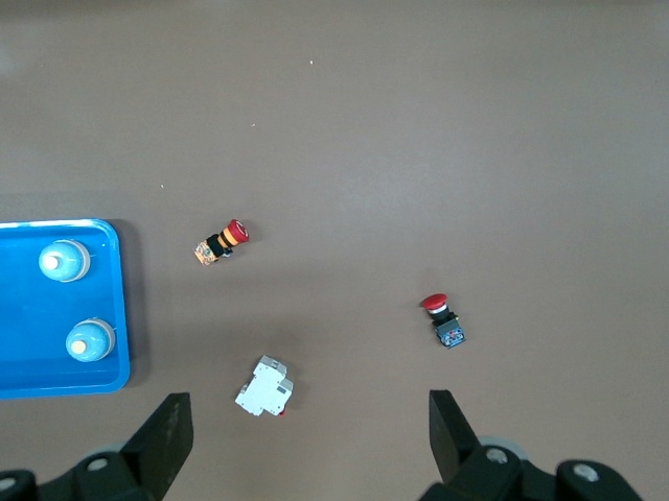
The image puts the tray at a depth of 62.6 centimeters.
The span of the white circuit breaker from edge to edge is 6.1 centimeters.
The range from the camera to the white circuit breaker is 60.5 centimeters.
